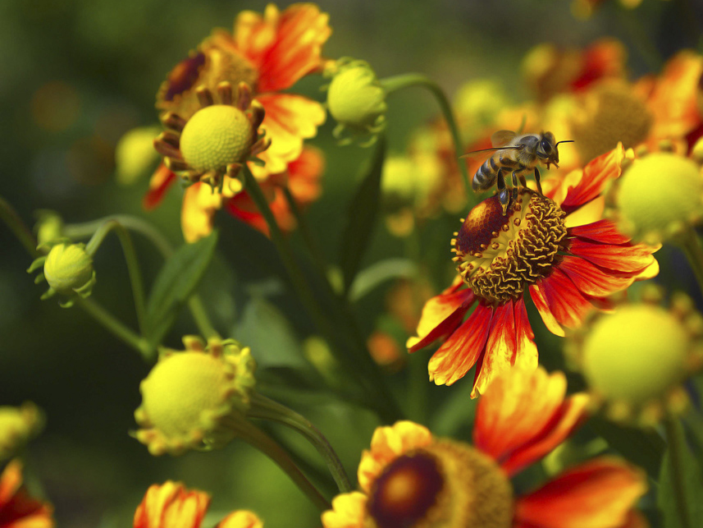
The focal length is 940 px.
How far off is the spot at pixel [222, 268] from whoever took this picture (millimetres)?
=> 191 mm
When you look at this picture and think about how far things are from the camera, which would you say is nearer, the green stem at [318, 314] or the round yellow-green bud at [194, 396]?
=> The round yellow-green bud
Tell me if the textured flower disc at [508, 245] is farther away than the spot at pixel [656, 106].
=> Nope
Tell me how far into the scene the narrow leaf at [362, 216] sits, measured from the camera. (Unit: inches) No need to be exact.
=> 7 in
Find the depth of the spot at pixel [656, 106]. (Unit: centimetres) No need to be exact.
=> 19 cm
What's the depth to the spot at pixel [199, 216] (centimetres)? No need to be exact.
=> 16 cm
